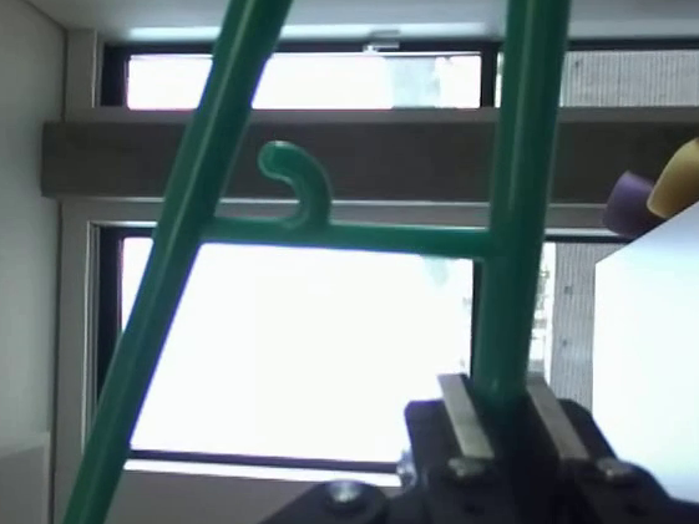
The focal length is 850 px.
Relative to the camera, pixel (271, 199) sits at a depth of 333.2 cm.
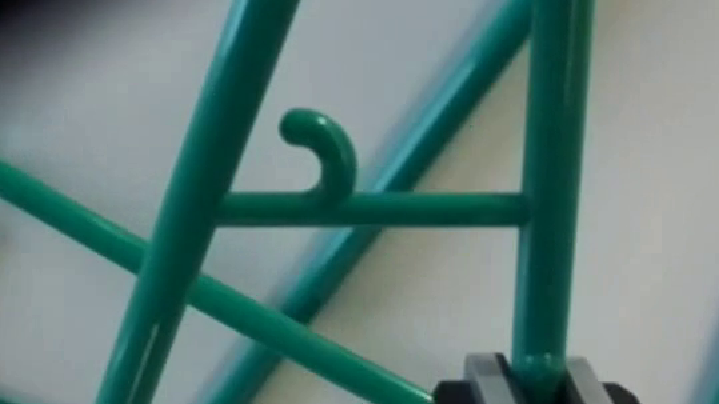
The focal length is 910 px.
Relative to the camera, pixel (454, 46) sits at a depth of 21.6 cm.
